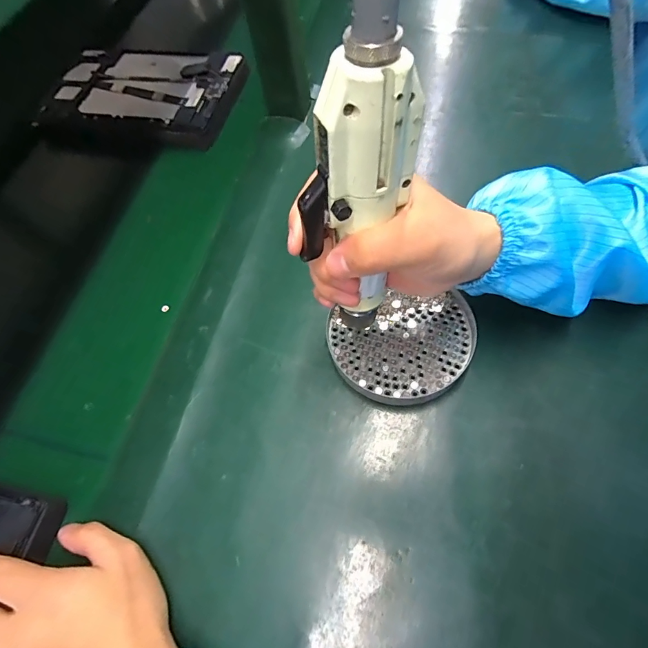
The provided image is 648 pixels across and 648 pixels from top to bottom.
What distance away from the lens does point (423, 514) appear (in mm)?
265

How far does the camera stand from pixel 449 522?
0.26 meters

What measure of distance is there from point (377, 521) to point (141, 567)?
0.507 ft

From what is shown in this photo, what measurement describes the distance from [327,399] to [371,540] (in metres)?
0.10

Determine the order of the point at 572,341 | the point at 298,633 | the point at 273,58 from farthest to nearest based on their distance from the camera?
the point at 273,58 → the point at 572,341 → the point at 298,633

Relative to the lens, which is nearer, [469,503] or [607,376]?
[469,503]

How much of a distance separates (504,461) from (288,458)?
15.3 centimetres

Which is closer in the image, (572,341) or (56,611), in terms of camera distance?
(56,611)

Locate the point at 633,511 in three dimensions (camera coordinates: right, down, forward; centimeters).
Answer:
(20.0, 12.1, 25.2)

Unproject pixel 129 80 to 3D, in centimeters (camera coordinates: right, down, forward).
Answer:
(-24.7, -30.9, 49.4)

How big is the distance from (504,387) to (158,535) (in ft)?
0.88

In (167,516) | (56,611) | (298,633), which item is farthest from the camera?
(167,516)

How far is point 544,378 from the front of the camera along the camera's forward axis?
294 millimetres

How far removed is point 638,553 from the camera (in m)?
0.24

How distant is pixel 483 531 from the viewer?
0.26 meters

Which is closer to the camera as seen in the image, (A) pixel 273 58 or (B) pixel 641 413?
(B) pixel 641 413

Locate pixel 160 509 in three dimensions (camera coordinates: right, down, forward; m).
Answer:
(-0.115, 0.131, 0.275)

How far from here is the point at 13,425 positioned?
0.33m

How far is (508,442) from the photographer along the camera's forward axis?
27.6 centimetres

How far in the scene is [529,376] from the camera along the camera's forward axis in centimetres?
29.5

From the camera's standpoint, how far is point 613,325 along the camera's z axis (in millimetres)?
302

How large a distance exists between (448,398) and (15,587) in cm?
29.6

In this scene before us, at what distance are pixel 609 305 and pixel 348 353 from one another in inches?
8.19
